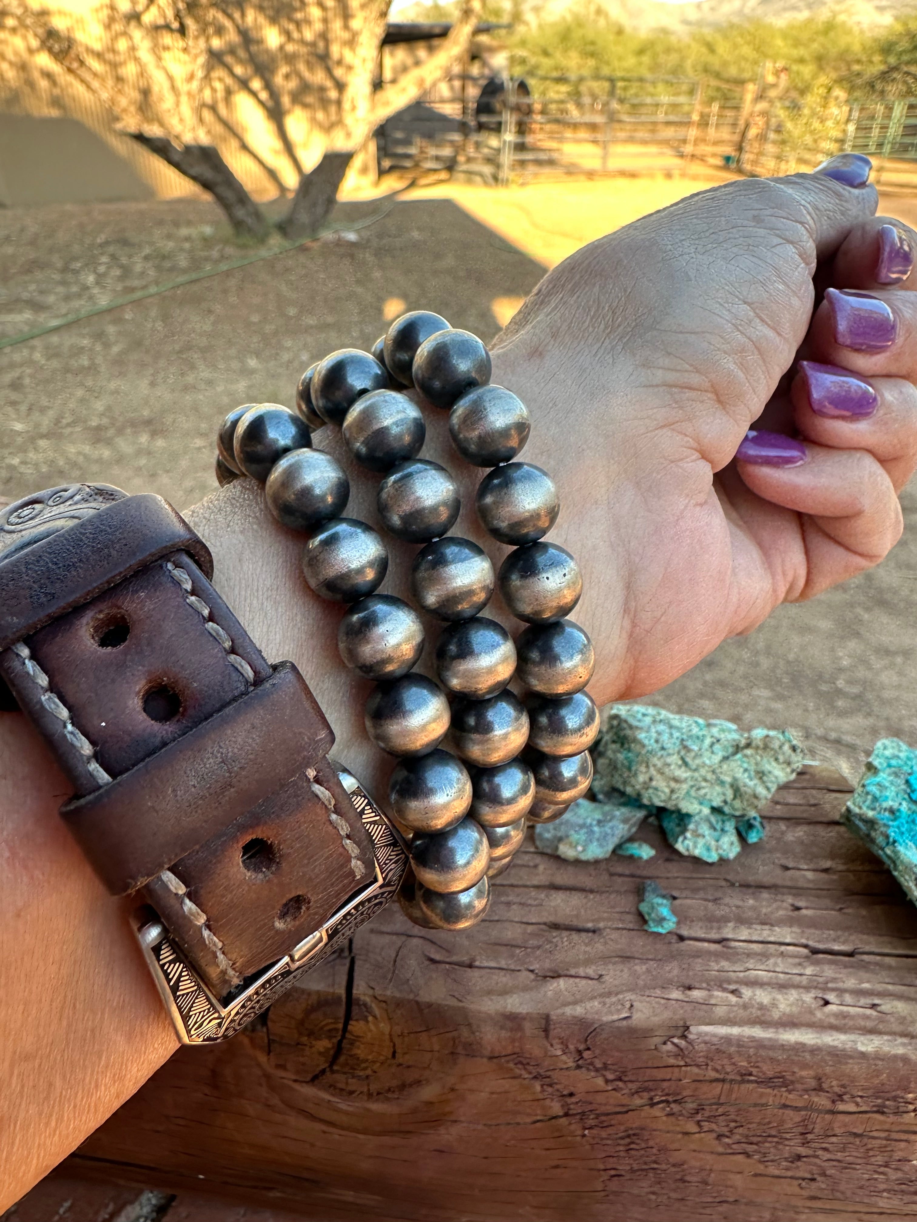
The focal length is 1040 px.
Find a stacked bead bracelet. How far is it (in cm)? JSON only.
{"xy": [451, 589], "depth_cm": 12.5}
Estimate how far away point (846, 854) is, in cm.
17.4
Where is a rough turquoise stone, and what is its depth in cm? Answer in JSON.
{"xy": [692, 760], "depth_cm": 18.3}
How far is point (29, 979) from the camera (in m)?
0.11
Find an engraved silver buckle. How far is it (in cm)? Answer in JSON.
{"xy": [287, 969], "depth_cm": 12.0}
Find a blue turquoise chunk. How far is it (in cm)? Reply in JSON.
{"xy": [592, 829], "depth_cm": 17.6}
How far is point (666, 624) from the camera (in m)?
0.17
